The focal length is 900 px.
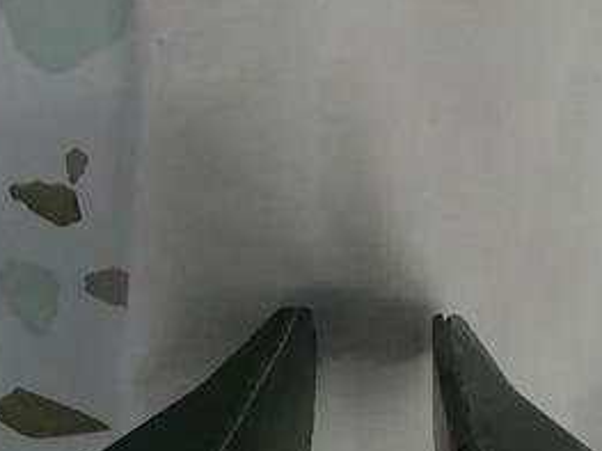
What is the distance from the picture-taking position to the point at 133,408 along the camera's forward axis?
0.15 m

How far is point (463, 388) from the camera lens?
10.5cm

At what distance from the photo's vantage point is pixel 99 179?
136mm

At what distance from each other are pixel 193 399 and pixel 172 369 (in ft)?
0.15

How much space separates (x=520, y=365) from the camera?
0.17 m

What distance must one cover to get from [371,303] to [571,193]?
0.138 ft

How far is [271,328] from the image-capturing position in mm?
135

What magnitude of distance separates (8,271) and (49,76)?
30mm

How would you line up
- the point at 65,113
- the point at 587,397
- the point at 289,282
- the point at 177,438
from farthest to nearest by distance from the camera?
the point at 587,397 → the point at 289,282 → the point at 65,113 → the point at 177,438

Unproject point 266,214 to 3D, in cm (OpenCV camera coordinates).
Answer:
(-0.5, -0.2, 14.6)

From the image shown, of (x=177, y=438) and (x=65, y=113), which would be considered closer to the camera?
(x=177, y=438)

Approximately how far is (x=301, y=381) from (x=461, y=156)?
0.05m

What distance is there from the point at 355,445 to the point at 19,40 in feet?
0.31

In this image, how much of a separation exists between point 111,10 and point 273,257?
47 millimetres

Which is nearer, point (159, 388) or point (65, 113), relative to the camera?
point (65, 113)

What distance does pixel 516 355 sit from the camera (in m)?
0.17

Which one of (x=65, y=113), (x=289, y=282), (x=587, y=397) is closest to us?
(x=65, y=113)

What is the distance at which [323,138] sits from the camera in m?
0.14

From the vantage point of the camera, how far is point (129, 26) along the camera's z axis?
0.13 metres

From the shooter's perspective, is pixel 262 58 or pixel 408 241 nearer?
pixel 262 58

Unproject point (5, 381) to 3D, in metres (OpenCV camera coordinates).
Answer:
(-0.045, 0.024, 0.145)

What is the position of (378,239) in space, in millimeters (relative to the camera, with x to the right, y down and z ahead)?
(14, 2, 153)

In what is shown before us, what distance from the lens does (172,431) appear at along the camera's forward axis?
97 millimetres
